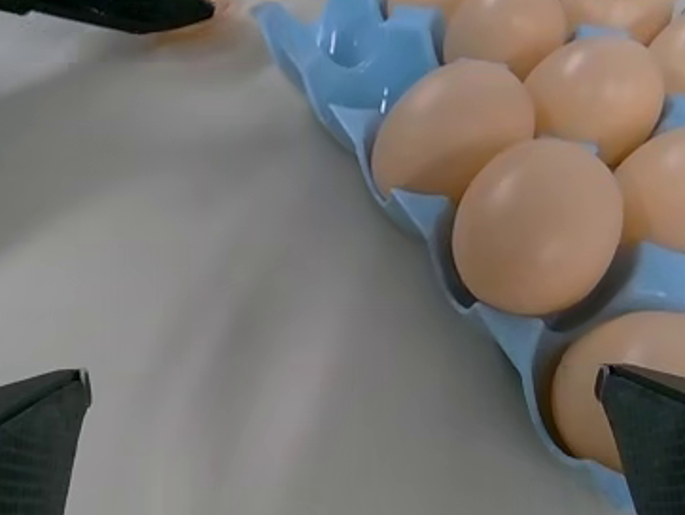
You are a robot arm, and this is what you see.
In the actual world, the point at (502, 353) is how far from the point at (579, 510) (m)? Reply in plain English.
Close to 0.051 metres.
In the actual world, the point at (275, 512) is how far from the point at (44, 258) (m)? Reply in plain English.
Close to 0.124 metres.
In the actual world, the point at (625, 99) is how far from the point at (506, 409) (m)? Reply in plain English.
Close to 0.100 metres.
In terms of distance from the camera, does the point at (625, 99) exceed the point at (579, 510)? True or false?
true
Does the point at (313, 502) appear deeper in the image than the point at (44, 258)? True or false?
false
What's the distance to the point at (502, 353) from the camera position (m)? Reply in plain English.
About 0.217 metres from the camera.
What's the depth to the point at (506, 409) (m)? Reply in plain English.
Maybe 0.203 metres.
